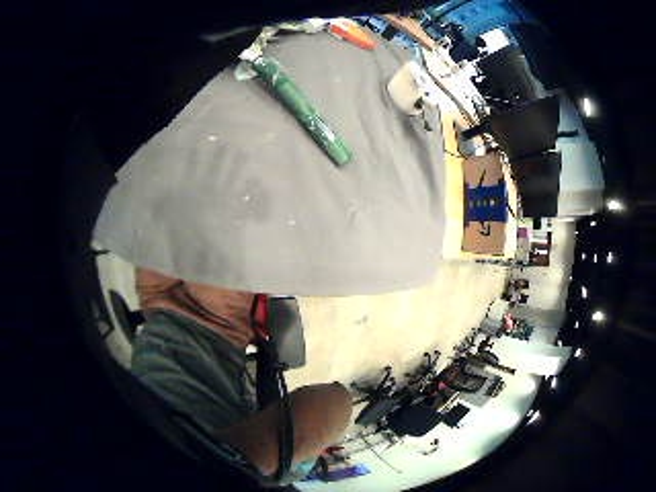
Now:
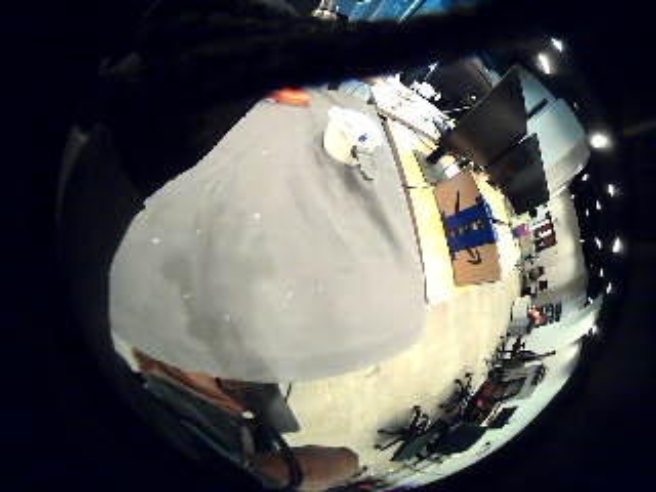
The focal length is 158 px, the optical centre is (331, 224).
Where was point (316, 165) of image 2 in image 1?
[382, 104]
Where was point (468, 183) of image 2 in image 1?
[495, 165]
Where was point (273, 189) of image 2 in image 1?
[346, 113]
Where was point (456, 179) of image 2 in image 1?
[484, 159]
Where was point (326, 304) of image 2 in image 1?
[378, 223]
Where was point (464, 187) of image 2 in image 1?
[490, 168]
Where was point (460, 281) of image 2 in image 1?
[466, 247]
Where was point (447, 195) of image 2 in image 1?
[474, 170]
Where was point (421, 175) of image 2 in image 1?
[455, 144]
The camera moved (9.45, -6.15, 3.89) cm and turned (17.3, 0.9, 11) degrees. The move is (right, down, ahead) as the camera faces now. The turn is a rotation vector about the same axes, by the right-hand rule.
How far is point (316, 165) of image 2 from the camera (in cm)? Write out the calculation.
Match in image 1: (382, 104)
Lens distortion: too large to triangulate
Depth by eye ~ 32.5 cm
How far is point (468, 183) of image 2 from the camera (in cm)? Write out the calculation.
Match in image 1: (495, 165)
Lens distortion: too large to triangulate
Depth by eye ~ 40.0 cm
